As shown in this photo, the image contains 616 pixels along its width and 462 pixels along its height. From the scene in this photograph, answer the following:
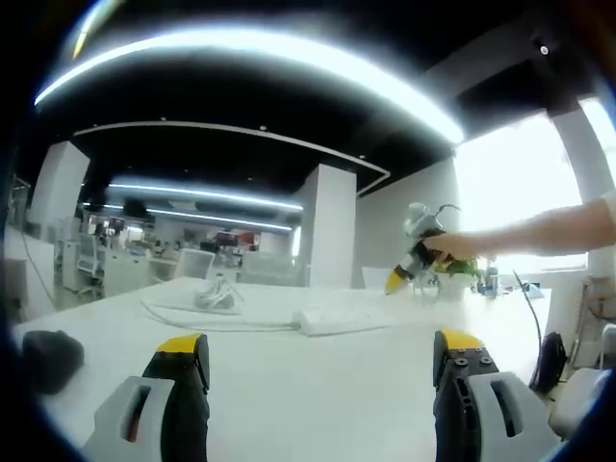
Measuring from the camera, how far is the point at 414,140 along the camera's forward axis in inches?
86.76

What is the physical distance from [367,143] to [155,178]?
4.481 metres

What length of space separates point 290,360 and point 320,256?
112.69 inches

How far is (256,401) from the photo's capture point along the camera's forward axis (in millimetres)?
127

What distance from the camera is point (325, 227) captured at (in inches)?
124.55

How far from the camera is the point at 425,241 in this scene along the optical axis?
365 millimetres

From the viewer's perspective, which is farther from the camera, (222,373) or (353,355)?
(353,355)

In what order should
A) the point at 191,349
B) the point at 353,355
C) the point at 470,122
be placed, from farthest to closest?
the point at 470,122, the point at 353,355, the point at 191,349

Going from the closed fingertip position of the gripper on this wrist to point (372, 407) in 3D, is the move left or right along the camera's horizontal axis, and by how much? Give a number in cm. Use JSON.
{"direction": "right", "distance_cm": 5.3}

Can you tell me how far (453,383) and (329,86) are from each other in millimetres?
2389

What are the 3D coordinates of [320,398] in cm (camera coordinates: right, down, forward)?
(0.4, 14.4, 14.3)

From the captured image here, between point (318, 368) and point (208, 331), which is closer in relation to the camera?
point (318, 368)

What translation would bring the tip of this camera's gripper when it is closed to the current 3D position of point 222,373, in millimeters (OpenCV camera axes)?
(-92, 85, 33)

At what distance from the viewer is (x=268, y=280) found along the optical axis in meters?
1.324

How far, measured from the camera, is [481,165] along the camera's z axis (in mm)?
1519

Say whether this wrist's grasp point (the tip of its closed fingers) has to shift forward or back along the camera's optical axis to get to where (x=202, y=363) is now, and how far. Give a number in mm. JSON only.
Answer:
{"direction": "back", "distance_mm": 43}

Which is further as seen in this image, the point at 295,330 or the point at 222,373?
the point at 295,330

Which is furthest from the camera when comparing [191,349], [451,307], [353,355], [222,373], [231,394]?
[451,307]

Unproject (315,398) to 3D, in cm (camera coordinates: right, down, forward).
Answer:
(0.0, 14.3, 14.3)

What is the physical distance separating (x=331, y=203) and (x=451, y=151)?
2.013m

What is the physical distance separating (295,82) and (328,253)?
2429 millimetres

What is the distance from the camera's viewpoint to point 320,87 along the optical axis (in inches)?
68.94

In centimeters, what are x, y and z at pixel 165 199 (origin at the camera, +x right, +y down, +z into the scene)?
(-367.3, -99.0, 389.8)

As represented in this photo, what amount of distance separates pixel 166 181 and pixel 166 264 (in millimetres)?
2954

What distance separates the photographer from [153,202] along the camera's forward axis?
3.776 m

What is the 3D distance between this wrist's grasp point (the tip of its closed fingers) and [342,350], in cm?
17.8

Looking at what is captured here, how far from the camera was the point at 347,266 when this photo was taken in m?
3.267
